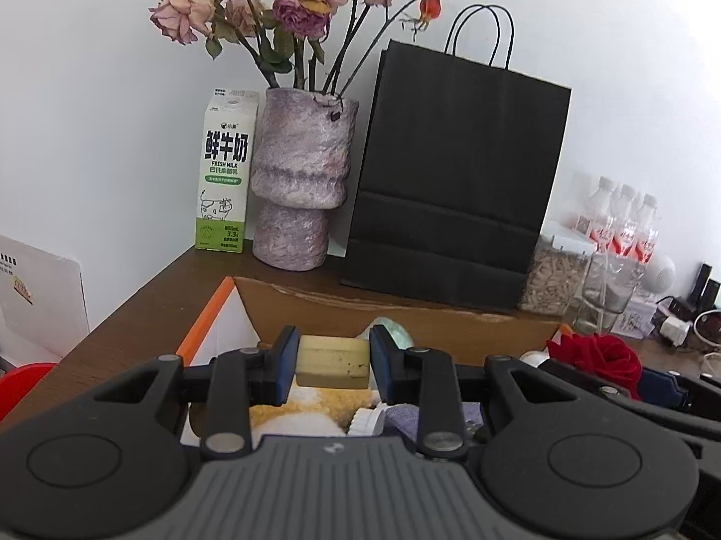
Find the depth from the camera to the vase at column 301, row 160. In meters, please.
0.447 meters.

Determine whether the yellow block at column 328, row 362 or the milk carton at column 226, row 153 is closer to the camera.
The yellow block.

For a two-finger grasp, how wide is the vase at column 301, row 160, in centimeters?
12.6 centimeters.

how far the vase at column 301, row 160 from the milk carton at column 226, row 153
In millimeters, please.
115 millimeters.

